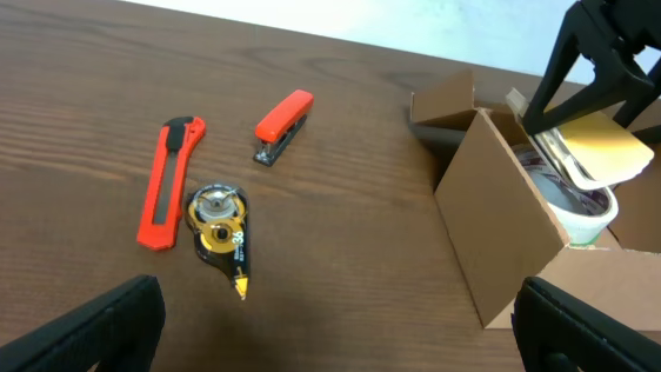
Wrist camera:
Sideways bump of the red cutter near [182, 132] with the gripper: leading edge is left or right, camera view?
left
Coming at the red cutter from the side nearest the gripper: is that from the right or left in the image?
right
